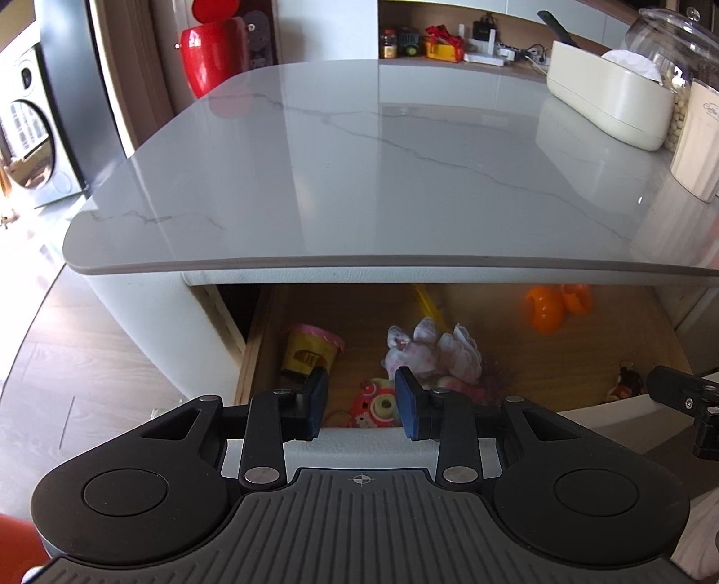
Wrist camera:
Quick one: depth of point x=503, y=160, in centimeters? Approximately 22.7 cm.
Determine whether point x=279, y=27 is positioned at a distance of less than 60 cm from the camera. No
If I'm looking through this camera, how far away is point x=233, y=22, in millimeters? It's 808 mm away.
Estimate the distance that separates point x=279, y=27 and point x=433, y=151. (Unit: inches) Best guess: 54.8 in.
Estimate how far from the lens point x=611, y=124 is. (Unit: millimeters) Roughly 293 mm.
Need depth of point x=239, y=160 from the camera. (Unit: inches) Point x=239, y=160 sits about 9.2 in away.
